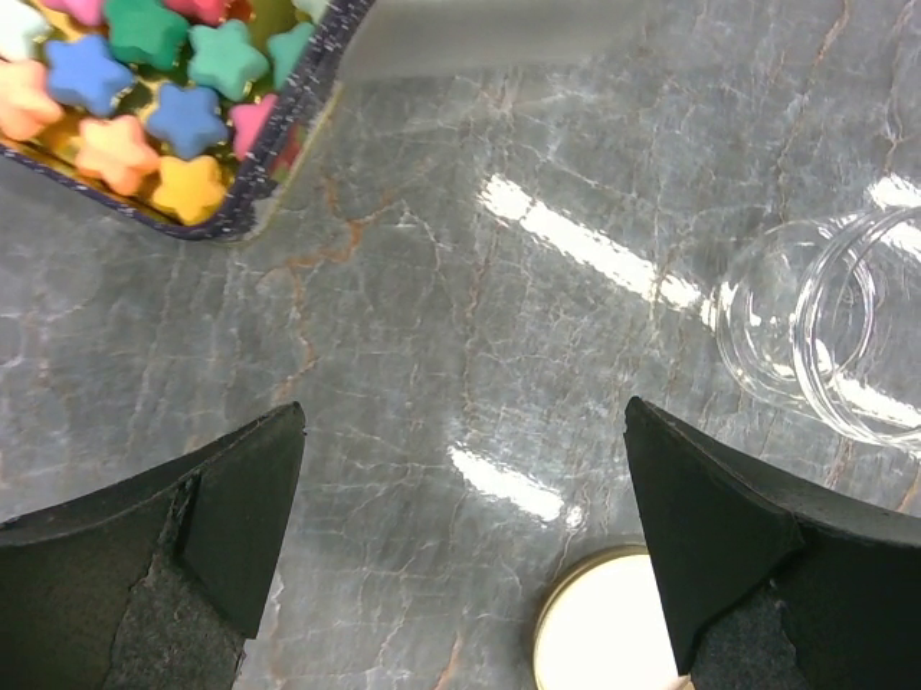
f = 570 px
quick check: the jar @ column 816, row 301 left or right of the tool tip Easy: right.
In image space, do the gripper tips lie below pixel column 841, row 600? No.
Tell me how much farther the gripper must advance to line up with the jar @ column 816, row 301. 8.8 centimeters.
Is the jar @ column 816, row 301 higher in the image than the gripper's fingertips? Yes.
